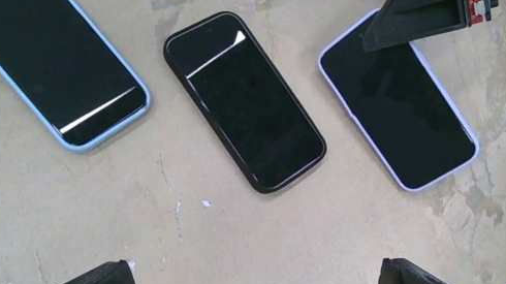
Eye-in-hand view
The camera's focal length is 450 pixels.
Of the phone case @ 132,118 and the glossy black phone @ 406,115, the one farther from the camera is the glossy black phone.
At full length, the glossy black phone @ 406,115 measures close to 154 millimetres.
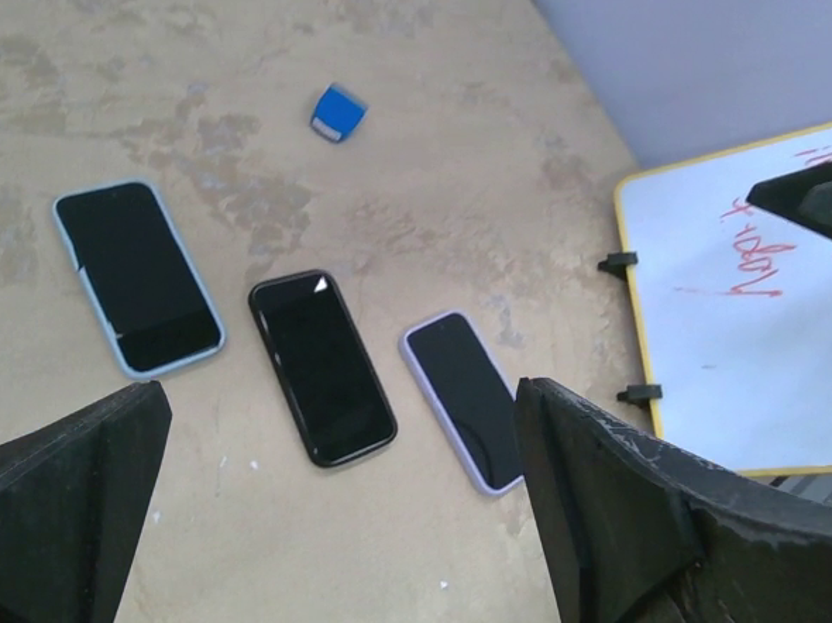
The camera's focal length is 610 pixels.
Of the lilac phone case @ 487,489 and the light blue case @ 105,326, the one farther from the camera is the lilac phone case.
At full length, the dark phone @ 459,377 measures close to 149 millimetres.
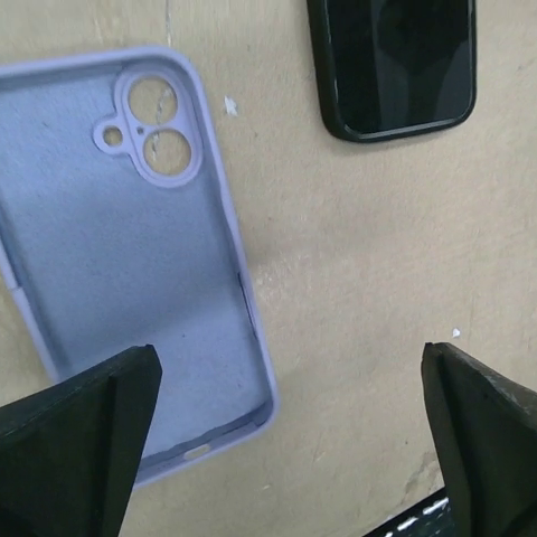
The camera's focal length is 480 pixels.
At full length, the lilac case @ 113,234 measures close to 156 millimetres.
